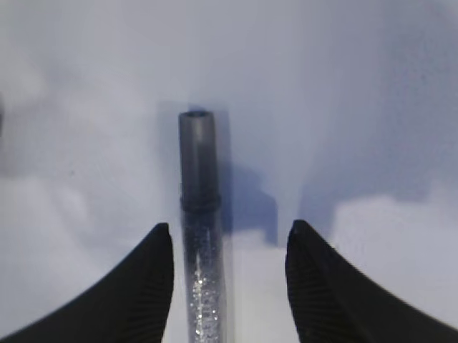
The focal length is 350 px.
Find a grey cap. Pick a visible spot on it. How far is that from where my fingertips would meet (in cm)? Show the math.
Where the fingertips would meet: at (226, 231), depth: about 12.1 cm
Grey cap: at (199, 161), depth: about 11.2 cm
Ahead = object depth - fingertip depth = 11.2 - 12.1 = -0.9 cm
Right of the fingertips: about -0.9 cm
Down from the fingertips: about -2.4 cm
Distance = sqrt(ahead^2 + right^2 + down^2) = sqrt((-0.9)^2 + (-0.9)^2 + (-2.4)^2) = 2.7 cm
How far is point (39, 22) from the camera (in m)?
0.114
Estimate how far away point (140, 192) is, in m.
0.130
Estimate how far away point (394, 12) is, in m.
0.103
